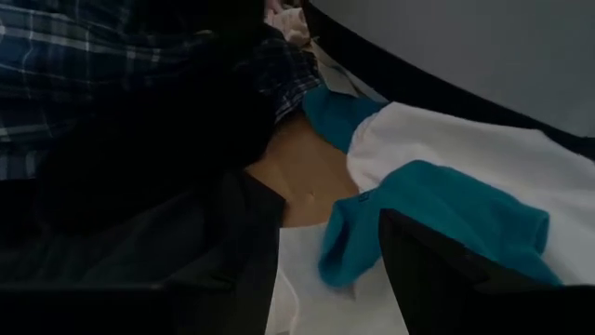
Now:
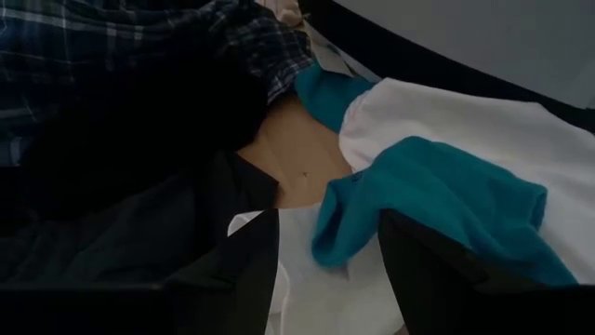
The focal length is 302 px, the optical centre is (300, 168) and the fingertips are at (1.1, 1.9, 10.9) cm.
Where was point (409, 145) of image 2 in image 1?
[415, 168]
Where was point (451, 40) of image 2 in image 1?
[456, 68]
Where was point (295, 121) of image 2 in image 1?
[302, 141]
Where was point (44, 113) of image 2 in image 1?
[59, 129]
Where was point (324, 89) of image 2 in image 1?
[332, 110]
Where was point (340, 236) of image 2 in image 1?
[347, 257]
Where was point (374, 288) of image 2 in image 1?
[381, 308]
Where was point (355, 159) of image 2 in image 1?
[363, 180]
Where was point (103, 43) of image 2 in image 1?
[122, 64]
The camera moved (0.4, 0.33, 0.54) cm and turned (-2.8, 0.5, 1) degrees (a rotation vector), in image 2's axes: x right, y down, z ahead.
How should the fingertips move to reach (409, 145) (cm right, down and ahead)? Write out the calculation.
Same point in image 1: (415, 168)
Lens distortion: small
Corrected for the turn = (415, 168) rotated by (2.8, -0.5, -1) degrees = (412, 151)
Disparity in y = 151 − 145 = 6 px, too small to triangulate
Estimated depth ≈ 15.7 cm
Right of the camera = (x − centre x) × depth / focal length = (409 − 300) × 15.7 / 302 = 5.7 cm
Down from the camera = (y − centre y) × depth / focal length = (145 − 168) × 15.7 / 302 = -1.2 cm
From the fingertips = (right, down, depth) − fingertips = (5.7, -1.2, 15.7) − (1.1, 1.9, 10.9) = (4.6, -3.1, 4.8) cm
Is that point where the fingertips would close? no
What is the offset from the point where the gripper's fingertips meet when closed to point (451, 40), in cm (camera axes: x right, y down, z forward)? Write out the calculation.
Same point in image 1: (456, 68)
Lens distortion: small
Corrected for the turn = (456, 68) rotated by (2.8, -0.5, -1) degrees = (454, 49)
Disparity in y = 49 − 40 = 9 px, too small to triangulate
Estimated depth ≈ 17.2 cm
Right of the camera = (x − centre x) × depth / focal length = (451 − 300) × 17.2 / 302 = 8.6 cm
Down from the camera = (y − centre y) × depth / focal length = (40 − 168) × 17.2 / 302 = -7.3 cm
From the fingertips = (right, down, depth) − fingertips = (8.6, -7.3, 17.2) − (1.1, 1.9, 10.9) = (7.5, -9.2, 6.3) cm
Is that point where the fingertips would close? no
